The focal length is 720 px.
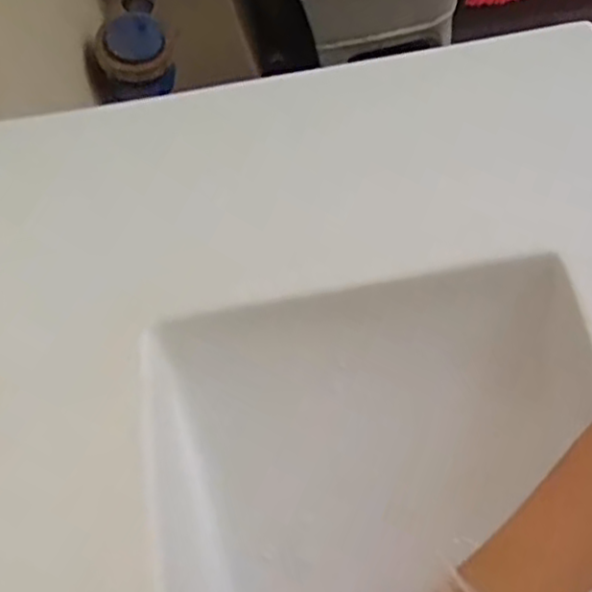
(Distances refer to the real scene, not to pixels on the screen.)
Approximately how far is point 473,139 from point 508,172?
0.039 metres

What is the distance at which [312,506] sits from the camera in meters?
0.514

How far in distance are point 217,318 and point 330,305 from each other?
0.231 feet

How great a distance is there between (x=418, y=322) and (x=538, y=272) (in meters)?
0.085

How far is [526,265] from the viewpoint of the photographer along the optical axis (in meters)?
0.445

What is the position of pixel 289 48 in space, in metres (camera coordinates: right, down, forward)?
(-0.010, -0.488, 1.372)

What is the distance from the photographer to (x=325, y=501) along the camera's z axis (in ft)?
1.687

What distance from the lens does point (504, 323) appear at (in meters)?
0.465

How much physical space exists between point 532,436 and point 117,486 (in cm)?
27.4

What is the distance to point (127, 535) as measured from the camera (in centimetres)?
49.2

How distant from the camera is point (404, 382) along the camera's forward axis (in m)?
0.491

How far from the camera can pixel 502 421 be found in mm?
497

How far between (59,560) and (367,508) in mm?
188

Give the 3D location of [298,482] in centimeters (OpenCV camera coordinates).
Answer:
(0.7, 12.0, 51.0)

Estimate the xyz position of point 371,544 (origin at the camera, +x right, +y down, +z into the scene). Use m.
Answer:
(0.056, 0.165, 0.518)

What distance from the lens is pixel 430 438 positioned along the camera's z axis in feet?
1.654

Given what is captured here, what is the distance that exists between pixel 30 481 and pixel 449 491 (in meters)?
0.265

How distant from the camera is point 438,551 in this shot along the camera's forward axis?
0.516 metres
